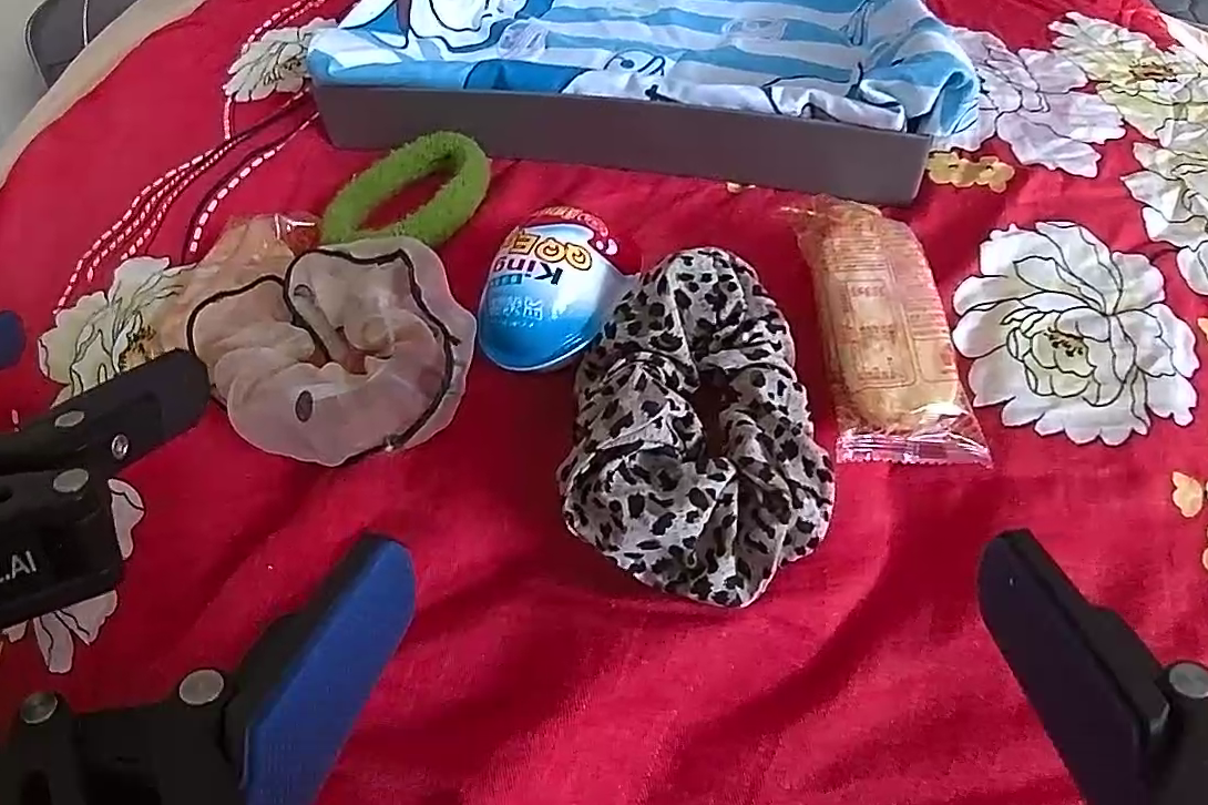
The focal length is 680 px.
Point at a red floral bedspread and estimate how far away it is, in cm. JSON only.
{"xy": [593, 788], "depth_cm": 14.4}
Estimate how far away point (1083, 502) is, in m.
0.19
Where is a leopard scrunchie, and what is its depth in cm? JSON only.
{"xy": [692, 503], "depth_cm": 16.3}
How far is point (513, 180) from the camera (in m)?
0.29
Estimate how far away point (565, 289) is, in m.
0.21
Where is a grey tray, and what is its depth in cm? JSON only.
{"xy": [858, 163], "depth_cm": 27.4}
